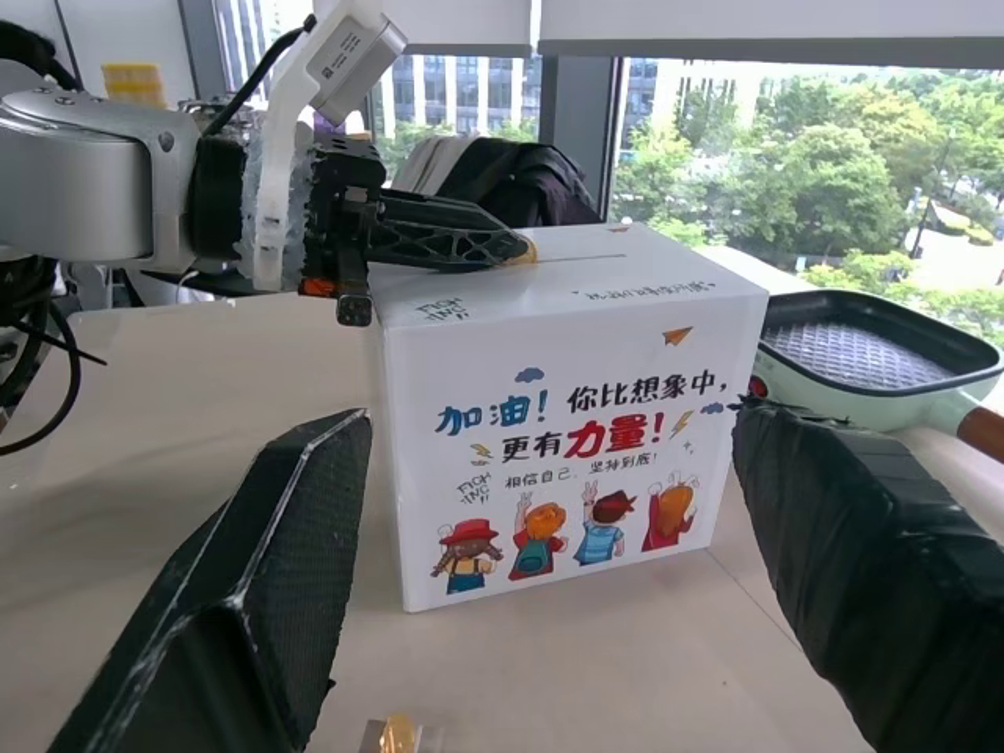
(1) Give me the range from the camera to the white box.
Solution: 9.9 inches
(2) Looking at the white box, how wide is it?
Solution: 6.0 inches
